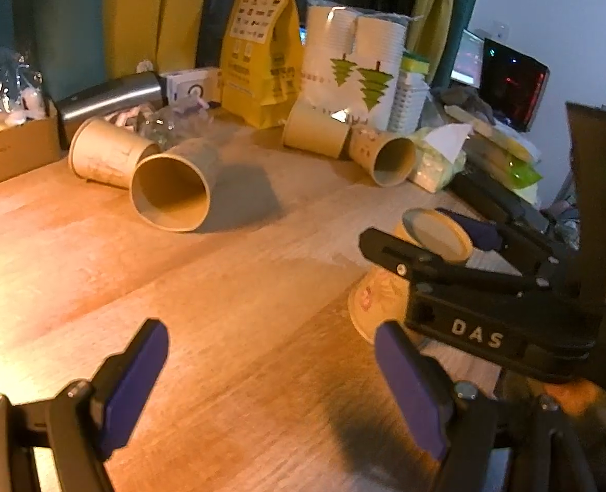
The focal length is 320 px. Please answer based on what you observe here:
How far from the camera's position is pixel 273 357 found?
0.637 feet

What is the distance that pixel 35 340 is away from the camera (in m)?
0.149

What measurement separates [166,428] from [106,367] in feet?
0.299

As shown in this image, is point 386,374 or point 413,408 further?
point 386,374

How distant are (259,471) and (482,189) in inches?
16.99

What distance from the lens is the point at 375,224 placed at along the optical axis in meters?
0.336

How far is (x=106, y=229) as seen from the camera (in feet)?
0.806

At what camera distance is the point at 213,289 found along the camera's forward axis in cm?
22.6

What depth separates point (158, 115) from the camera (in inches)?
12.72

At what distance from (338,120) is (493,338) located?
1.230 feet

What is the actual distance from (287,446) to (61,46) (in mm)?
513

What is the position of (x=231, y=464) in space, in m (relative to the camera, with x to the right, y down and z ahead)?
(-0.034, 0.116, 0.136)

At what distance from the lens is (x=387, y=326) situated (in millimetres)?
112

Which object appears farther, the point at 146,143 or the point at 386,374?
the point at 146,143

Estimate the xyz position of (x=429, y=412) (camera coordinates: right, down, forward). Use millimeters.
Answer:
(35, 45, 73)

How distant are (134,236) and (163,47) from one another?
359 mm

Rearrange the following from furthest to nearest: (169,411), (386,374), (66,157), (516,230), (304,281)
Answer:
(66,157) → (304,281) → (516,230) → (169,411) → (386,374)

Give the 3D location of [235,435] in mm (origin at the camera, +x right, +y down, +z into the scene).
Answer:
(-34, 104, 150)

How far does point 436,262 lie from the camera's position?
0.460 ft

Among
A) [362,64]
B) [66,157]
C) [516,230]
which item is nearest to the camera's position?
[516,230]

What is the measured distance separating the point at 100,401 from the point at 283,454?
0.119 metres

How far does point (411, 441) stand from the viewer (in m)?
0.164

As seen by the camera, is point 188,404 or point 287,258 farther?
point 287,258
